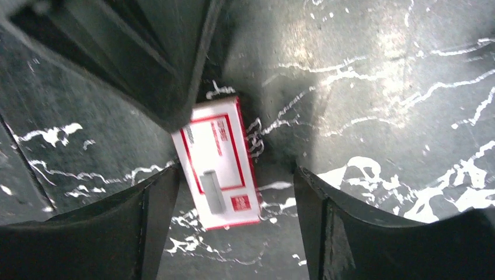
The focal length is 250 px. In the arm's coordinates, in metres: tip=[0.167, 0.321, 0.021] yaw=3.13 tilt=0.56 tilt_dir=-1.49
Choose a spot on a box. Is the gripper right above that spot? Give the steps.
Box: pixel (210, 144)
Spot straight below the gripper: (234, 172)
Error right in the picture: about -0.011 m
Error up in the picture: about 0.021 m
Picture right, in the arm's axes = (cos(yaw), sin(yaw)) = (cos(3.13), sin(3.13)) = (-1.000, 0.012)
Picture up, in the arm's axes = (-sin(yaw), cos(yaw)) = (-0.012, -1.000)
Move = error right * picture right + error up * picture up = -0.011 * (-1.000, 0.012) + 0.021 * (-0.012, -1.000) = (0.011, -0.021) m
Target = tip + move = (0.167, 0.321) + (0.011, -0.021) = (0.178, 0.300) m
Length of the move = sqrt(0.011^2 + (-0.021)^2) = 0.024 m
Lined up (within 0.02 m)? 0.024 >= 0.02, so no
